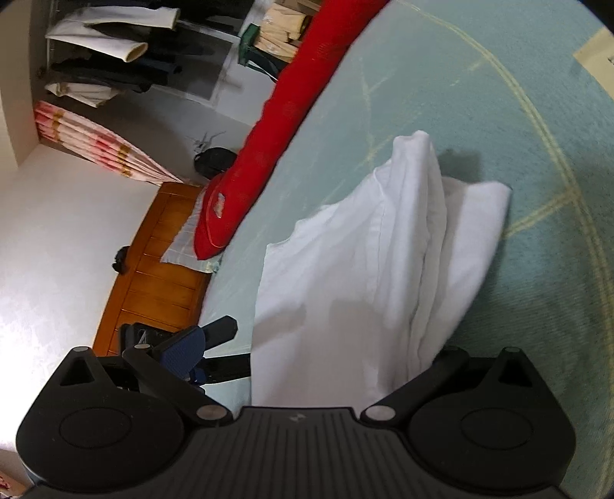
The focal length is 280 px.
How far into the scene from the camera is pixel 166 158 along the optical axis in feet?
6.296

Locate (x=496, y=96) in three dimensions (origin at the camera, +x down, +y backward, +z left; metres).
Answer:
(-0.116, -0.137, -0.138)

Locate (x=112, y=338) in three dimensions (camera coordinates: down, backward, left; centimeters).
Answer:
(37.9, -121.3, 94.1)

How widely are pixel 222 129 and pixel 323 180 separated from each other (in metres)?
2.310

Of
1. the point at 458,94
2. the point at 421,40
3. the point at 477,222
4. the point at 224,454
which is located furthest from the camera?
the point at 421,40

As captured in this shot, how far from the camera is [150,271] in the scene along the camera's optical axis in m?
1.443

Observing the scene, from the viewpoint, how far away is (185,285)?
1.490 meters

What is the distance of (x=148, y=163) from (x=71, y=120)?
0.705 meters

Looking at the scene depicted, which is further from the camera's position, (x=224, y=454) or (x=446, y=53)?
(x=446, y=53)

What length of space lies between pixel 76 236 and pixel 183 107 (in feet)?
5.097

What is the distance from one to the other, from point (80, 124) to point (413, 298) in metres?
2.166

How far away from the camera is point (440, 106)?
194 millimetres

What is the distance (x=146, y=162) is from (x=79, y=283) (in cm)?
89.3

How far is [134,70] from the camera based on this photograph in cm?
137.8

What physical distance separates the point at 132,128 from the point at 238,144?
944 mm

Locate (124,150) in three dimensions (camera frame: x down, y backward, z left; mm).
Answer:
(-751, -1549, 1140)

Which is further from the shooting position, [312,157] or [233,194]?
[233,194]

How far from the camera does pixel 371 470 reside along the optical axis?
0.042 m

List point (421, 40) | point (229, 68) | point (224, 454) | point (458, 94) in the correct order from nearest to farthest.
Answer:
point (224, 454) → point (458, 94) → point (421, 40) → point (229, 68)

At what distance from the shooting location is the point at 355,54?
0.479 meters

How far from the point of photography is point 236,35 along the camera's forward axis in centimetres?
174.4

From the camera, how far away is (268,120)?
2.510ft

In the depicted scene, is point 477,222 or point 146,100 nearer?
point 477,222
